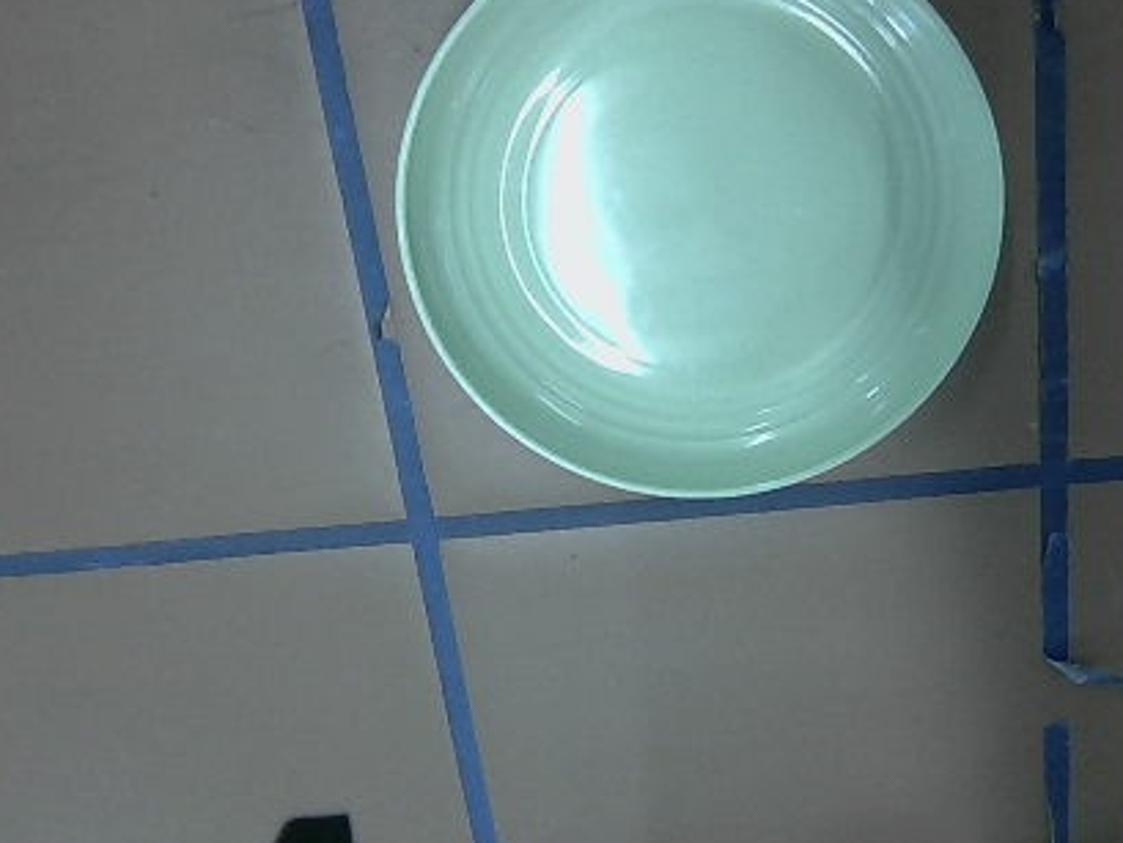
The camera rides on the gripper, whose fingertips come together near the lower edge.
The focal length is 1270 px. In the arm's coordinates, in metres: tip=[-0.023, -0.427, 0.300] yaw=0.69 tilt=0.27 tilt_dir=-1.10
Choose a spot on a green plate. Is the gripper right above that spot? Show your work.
Green plate: at (704, 196)
Where the gripper would land: (720, 237)
Gap right in the picture ≈ -0.005 m
Gap up in the picture ≈ 0.014 m
Picture right, in the arm's axes = (cos(yaw), sin(yaw)) = (cos(0.69), sin(0.69)) = (0.771, 0.637)
Picture up, in the arm's axes = (-sin(yaw), cos(yaw)) = (-0.637, 0.771)
Move = gap right · picture right + gap up · picture up = -0.005 · (0.771, 0.637) + 0.014 · (-0.637, 0.771) = (-0.013, 0.008) m
Target = tip + move = (-0.023, -0.427) + (-0.013, 0.008) = (-0.036, -0.419) m
Distance to move = √((-0.013)² + 0.008²) = 0.015 m
Lined up (within 0.02 m)? 0.015 < 0.02, so yes
